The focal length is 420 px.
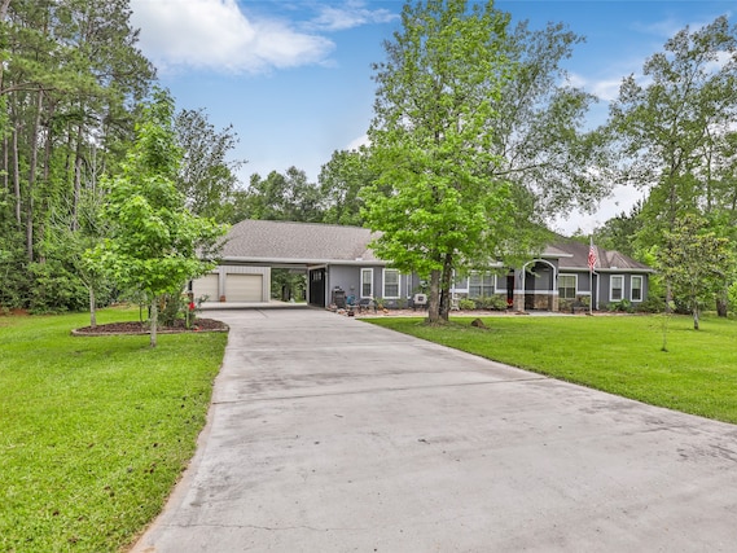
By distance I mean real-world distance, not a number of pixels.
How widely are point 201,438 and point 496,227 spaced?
1187 centimetres

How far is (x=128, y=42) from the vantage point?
2277 cm

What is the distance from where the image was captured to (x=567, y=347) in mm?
9686

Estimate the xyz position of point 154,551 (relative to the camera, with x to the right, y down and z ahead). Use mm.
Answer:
(-1150, 1480, 2267)

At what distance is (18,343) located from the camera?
9.37 metres

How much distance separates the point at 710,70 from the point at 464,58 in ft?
53.3

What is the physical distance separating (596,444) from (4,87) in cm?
2357

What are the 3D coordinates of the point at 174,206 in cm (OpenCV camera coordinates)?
(-404, -146, 876)

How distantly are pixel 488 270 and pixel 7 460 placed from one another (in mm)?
13882

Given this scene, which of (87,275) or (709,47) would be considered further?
(709,47)

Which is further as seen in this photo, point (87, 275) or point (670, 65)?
point (670, 65)

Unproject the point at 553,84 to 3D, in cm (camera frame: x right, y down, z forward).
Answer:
(634, -656, 1404)

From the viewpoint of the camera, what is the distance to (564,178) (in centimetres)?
1406

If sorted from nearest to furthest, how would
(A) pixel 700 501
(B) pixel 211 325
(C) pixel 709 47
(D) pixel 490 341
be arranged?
(A) pixel 700 501 → (D) pixel 490 341 → (B) pixel 211 325 → (C) pixel 709 47

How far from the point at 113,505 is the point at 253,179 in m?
40.1

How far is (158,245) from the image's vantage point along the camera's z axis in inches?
329

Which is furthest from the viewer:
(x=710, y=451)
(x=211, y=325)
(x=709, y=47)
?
(x=709, y=47)

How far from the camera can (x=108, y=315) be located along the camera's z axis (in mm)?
15954

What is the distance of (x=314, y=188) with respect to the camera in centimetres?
4064

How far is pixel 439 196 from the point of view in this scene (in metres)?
12.7

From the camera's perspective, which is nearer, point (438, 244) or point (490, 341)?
point (490, 341)

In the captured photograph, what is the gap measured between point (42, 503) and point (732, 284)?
31.9 metres

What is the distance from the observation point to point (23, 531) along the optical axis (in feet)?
7.94
